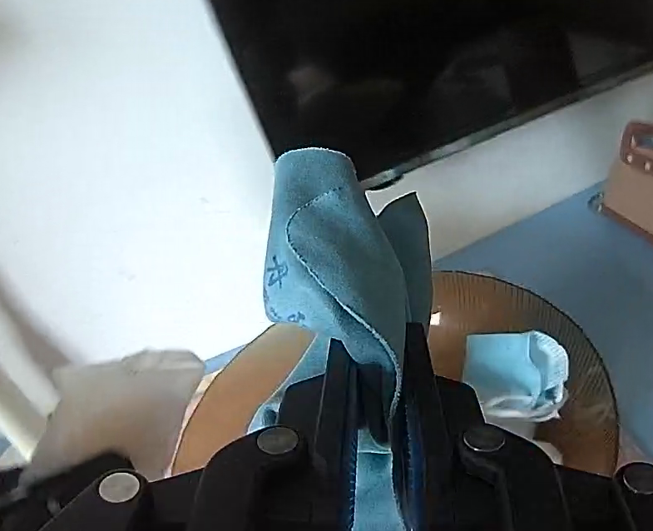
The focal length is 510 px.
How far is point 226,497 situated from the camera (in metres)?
0.066

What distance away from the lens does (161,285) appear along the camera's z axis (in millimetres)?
457

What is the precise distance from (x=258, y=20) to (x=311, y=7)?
0.102 feet

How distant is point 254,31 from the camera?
0.267 meters

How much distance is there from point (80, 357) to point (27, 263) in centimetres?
11.4

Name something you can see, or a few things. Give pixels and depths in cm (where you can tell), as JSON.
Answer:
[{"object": "folded blue cloth", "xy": [332, 267], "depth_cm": 11.7}, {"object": "white bag", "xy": [124, 392]}, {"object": "small pink bag", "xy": [644, 176], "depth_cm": 37.9}]

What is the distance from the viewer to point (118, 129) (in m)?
0.376

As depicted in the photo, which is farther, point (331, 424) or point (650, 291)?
point (650, 291)

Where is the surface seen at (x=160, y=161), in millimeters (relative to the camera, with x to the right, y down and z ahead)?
(-136, -82, 397)

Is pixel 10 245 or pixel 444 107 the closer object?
pixel 444 107

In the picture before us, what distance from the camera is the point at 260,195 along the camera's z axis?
42.8 cm

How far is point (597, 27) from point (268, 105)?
23.1 cm

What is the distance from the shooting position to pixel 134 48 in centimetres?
34.6

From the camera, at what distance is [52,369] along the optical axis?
18.99 inches

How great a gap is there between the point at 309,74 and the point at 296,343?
0.159 m

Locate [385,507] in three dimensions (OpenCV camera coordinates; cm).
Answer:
(1.3, 5.8, 11.3)

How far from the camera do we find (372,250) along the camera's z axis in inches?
4.80

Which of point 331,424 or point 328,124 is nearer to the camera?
point 331,424
